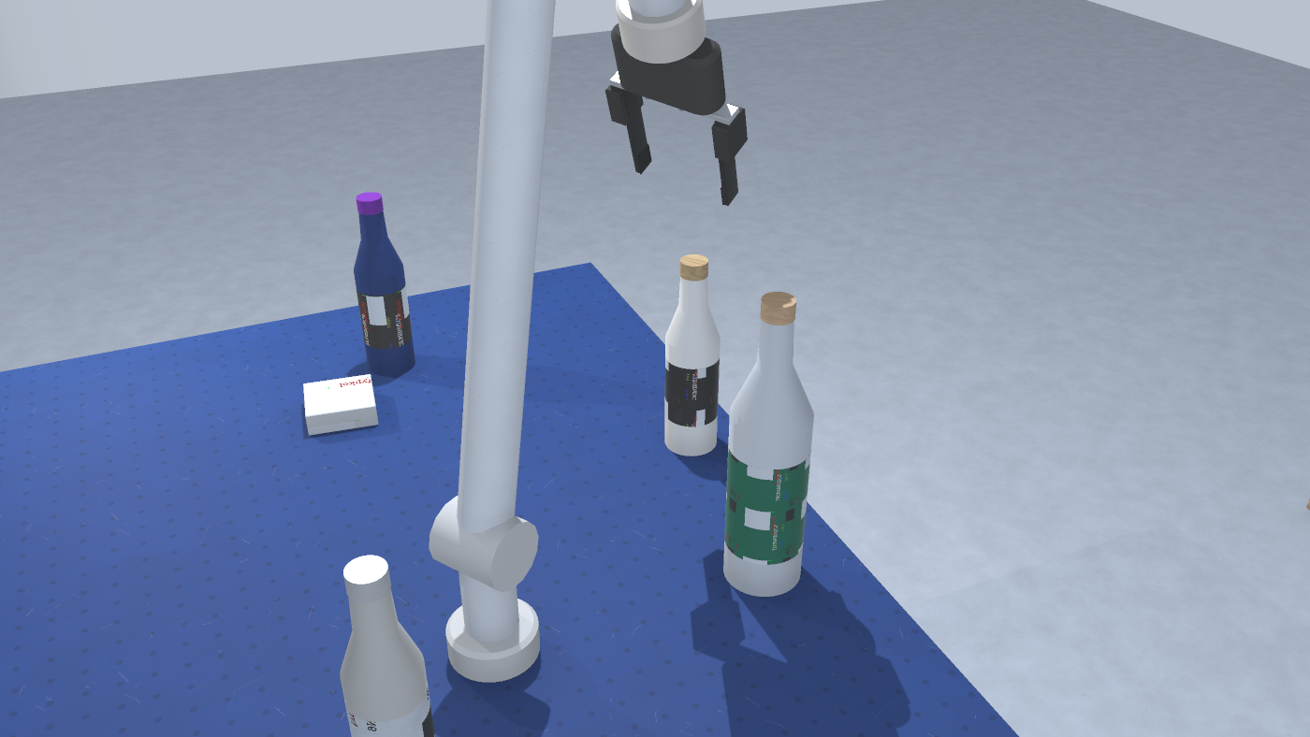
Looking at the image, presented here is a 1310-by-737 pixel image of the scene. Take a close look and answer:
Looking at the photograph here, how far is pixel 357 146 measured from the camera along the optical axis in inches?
172.84

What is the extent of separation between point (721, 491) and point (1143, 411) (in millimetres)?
1905

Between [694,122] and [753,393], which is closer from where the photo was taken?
[753,393]

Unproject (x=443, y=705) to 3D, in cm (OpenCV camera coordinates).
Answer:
(-18.1, 28.9, 97.8)

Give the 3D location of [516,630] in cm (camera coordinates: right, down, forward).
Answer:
(-12.2, 23.1, 100.6)

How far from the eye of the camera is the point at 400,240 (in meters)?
3.640

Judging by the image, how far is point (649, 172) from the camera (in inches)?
163.52

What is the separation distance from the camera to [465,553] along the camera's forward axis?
0.938 metres

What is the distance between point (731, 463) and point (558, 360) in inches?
19.14

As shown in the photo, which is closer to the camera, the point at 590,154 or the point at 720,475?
the point at 720,475

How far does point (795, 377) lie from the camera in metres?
1.004

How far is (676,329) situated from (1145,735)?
124.9 centimetres

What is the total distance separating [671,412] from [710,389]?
0.178 ft

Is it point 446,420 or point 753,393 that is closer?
point 753,393

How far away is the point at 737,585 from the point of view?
110.1 centimetres

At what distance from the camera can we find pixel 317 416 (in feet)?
4.335

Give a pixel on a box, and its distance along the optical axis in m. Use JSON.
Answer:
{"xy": [340, 404], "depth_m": 1.339}

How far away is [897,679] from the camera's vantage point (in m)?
1.004
